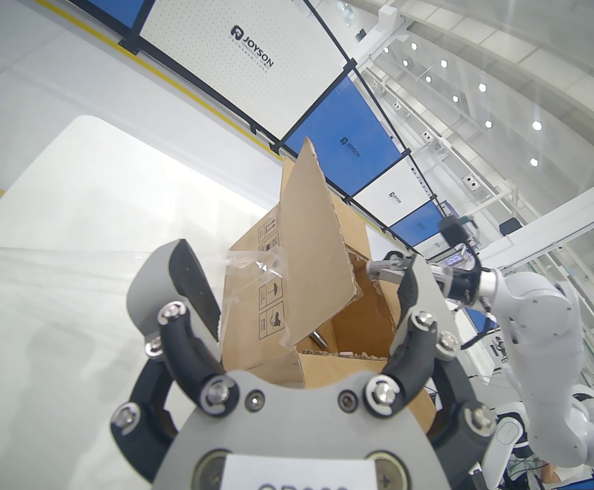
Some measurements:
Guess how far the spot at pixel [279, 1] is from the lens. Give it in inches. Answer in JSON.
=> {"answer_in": 60.7}
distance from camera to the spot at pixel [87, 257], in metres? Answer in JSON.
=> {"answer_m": 0.271}
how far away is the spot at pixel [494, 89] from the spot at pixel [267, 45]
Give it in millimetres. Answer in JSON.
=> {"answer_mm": 7230}
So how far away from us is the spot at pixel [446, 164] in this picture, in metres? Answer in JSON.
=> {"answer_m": 6.192}
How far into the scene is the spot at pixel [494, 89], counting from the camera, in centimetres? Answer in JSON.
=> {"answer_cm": 557.7}
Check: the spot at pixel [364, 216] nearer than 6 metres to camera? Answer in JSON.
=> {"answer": true}
